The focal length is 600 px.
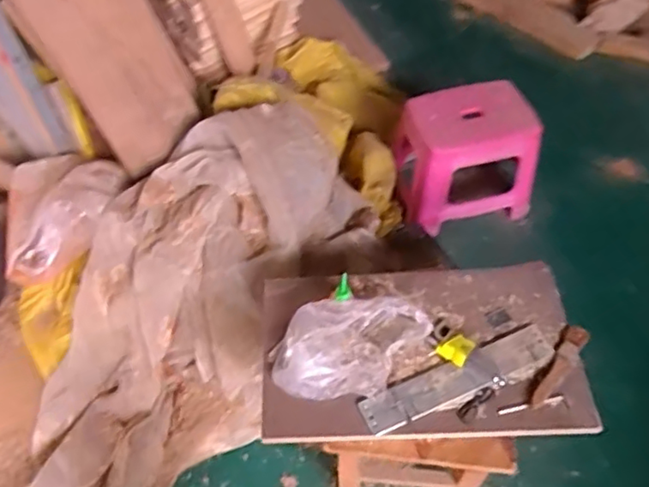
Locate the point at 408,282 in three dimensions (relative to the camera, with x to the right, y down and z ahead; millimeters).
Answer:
(154, 72, 1123)

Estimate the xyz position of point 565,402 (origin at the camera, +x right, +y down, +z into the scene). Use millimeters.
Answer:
(377, 250, 977)

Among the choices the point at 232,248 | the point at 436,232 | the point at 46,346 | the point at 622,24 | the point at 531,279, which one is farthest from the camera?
the point at 622,24

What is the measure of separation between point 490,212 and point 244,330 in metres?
0.819

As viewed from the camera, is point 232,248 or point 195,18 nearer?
point 232,248

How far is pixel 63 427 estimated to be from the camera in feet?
4.416

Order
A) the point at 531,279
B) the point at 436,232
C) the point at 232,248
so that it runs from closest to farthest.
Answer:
the point at 531,279 → the point at 232,248 → the point at 436,232

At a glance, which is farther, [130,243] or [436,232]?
[436,232]

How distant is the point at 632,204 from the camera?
1.814m

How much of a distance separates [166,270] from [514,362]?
74.4 cm

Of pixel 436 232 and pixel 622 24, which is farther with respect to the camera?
pixel 622 24

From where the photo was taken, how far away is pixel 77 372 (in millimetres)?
1353

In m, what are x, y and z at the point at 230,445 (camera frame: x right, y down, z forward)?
(-0.218, 0.464, 1.379)

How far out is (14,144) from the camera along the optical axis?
1.837 m

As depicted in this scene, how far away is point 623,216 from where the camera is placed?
1.790 metres

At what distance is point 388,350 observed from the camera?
3.340 ft

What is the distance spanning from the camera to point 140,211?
1.353 metres

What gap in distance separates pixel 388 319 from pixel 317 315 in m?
0.125

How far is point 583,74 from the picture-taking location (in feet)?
7.138

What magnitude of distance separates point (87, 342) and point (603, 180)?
153.7 centimetres

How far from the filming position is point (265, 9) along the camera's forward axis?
6.513ft

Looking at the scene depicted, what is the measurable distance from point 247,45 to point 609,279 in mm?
1334

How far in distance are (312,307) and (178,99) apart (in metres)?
0.784
